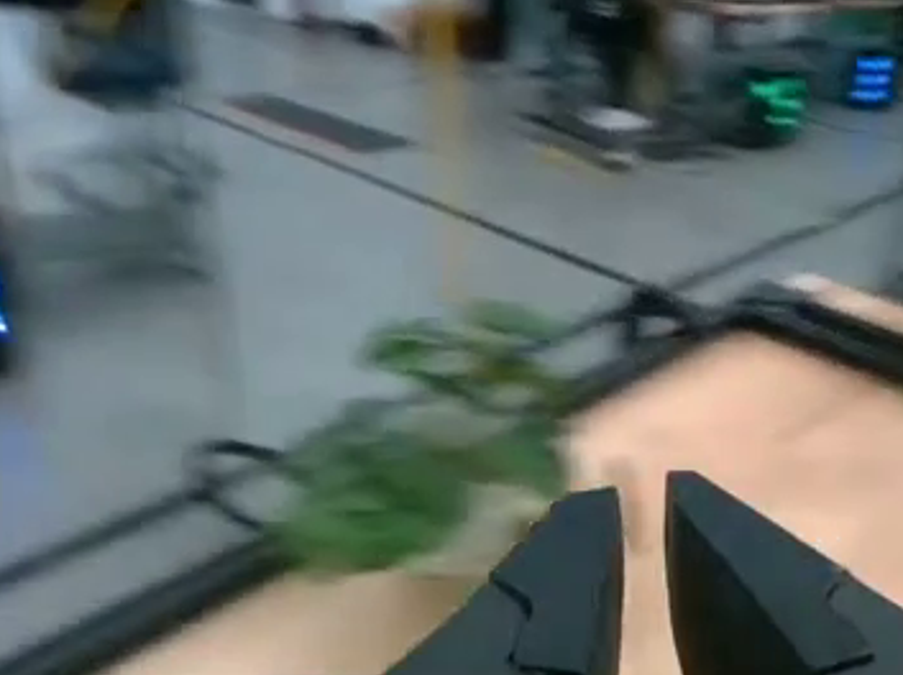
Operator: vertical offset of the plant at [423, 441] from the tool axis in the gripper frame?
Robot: down by 10.8 centimetres
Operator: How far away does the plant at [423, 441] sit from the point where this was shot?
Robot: 37.5 centimetres
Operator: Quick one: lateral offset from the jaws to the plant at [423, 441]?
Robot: left by 7.2 centimetres
